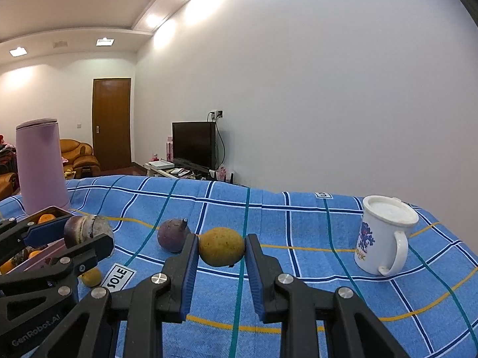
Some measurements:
> Which way should the camera pan to push the white flowered mug out of the frame as quickly as possible: left or right?
Left.
> Splitting the image down the middle and listing items per half, on which half's list, right or left, does the white flowered mug appear?
Right.
